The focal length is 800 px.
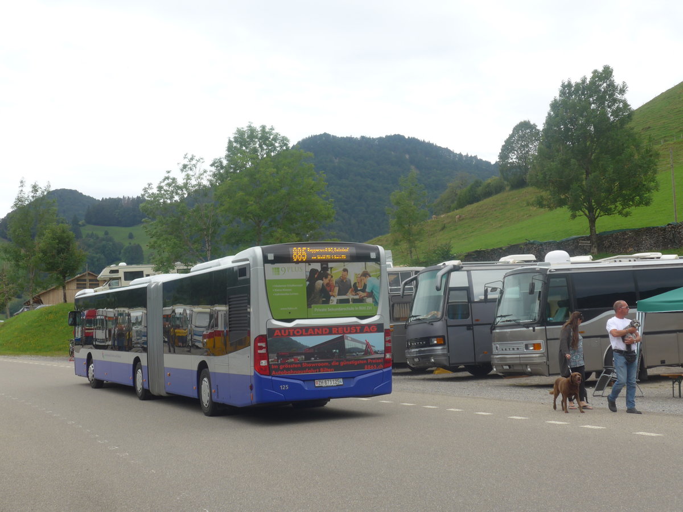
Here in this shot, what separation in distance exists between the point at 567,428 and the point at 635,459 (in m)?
2.87

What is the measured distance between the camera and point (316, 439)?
11.4 meters

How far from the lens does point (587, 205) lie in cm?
6212

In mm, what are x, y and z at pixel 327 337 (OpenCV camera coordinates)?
(-236, 1384, 13602)

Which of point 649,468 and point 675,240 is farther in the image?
point 675,240

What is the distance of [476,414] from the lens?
542 inches

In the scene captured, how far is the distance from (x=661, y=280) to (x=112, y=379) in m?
15.4

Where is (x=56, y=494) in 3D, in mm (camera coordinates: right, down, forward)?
(-2850, 2389, 8031)

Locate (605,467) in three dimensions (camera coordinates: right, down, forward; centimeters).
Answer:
(271, 218, 824)

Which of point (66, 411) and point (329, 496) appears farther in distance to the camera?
point (66, 411)

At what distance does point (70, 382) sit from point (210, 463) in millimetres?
21245

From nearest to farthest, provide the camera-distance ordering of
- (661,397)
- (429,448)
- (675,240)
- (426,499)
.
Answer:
(426,499)
(429,448)
(661,397)
(675,240)

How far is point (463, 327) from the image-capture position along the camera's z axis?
901 inches

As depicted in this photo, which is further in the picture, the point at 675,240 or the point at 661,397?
the point at 675,240

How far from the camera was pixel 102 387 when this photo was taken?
25625 millimetres

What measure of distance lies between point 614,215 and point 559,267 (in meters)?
53.9

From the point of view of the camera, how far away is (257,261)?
13367mm

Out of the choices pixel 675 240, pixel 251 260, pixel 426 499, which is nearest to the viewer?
pixel 426 499

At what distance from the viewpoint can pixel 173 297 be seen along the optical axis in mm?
17625

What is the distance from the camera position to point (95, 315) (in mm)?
25188

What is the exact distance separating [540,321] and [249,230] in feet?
132

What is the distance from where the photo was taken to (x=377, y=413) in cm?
1482

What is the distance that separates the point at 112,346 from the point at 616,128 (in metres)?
51.4
